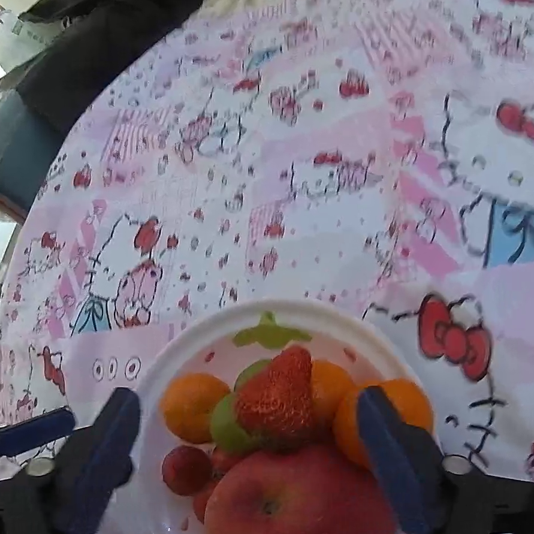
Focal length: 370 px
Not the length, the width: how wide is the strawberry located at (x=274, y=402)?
1.3 in
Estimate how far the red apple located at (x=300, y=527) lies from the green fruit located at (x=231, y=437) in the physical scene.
2.5 in
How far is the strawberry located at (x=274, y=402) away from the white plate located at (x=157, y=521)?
5.6 in
